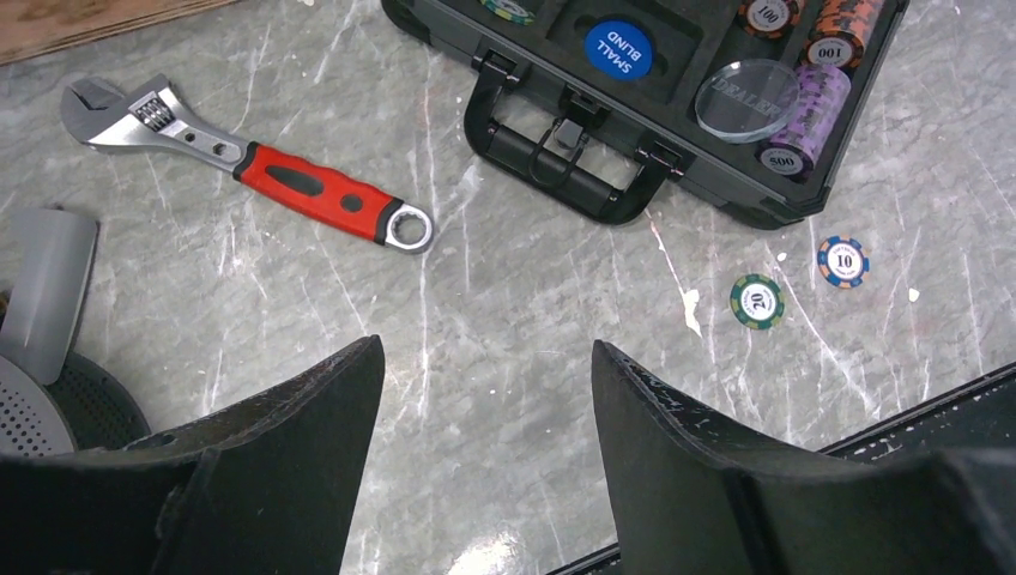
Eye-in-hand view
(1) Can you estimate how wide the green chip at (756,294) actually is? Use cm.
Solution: 4 centimeters wide.
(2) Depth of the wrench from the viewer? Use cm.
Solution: About 34 centimeters from the camera.
